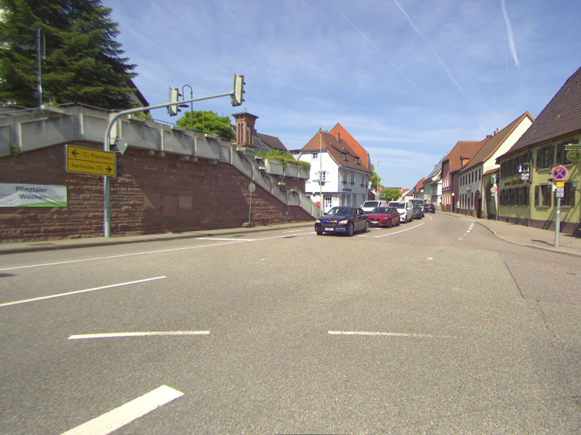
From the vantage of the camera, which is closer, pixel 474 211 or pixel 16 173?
pixel 16 173

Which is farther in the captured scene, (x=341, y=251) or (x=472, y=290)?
(x=341, y=251)

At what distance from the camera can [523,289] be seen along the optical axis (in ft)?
21.4

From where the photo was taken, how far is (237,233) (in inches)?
727

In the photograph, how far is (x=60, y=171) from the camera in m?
14.9

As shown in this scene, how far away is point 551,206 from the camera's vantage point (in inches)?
901

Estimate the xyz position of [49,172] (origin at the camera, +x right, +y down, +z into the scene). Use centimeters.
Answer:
(-933, -170, 1457)

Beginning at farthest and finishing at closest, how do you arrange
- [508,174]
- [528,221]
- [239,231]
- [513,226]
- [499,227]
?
[508,174] > [528,221] > [513,226] > [499,227] > [239,231]

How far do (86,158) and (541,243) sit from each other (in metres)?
19.1

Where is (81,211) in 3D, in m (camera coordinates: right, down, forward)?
(-8.59, -0.23, 15.39)

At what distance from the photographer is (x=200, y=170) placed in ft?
69.9

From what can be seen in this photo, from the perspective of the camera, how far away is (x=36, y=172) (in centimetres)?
1418

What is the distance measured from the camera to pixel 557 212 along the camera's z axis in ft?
72.4

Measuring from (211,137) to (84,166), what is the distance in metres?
7.62

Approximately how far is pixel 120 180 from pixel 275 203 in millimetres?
12856

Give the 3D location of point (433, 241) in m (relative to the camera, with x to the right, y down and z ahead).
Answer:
(6.00, 0.99, 14.62)

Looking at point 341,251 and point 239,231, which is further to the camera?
point 239,231

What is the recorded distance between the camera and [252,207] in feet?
84.0

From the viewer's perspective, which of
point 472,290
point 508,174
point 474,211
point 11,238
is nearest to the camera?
point 472,290

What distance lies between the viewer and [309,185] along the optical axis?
4505cm

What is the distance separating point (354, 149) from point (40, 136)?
49751 mm

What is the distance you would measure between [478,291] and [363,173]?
45099 millimetres

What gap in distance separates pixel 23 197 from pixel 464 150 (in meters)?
66.5
